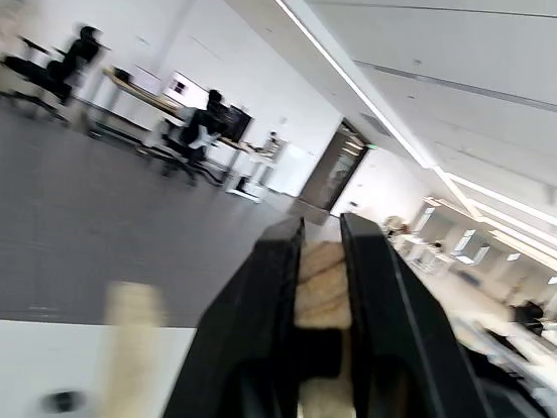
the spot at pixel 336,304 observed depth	0.07 m
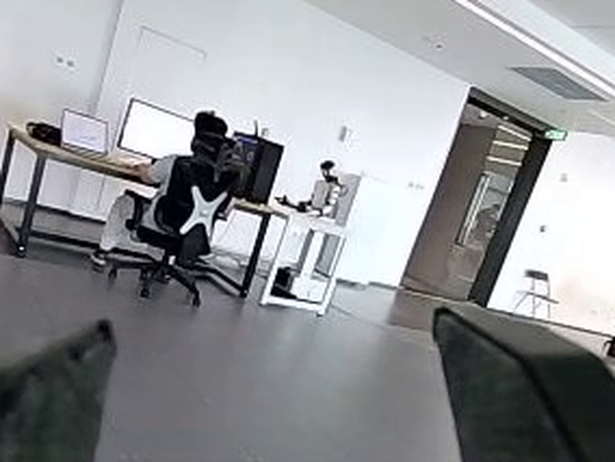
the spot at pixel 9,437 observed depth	0.06 m
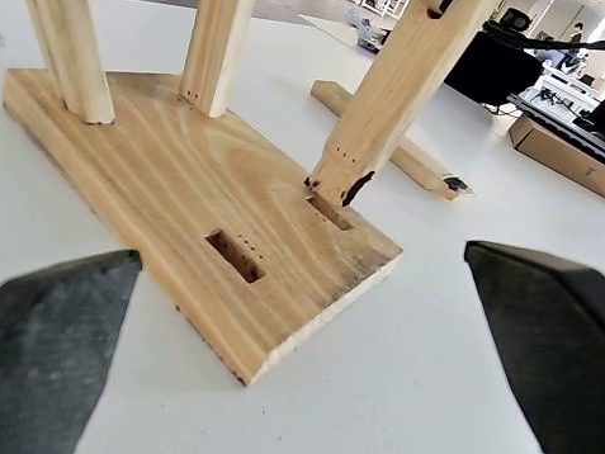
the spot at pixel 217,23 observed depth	0.26 m
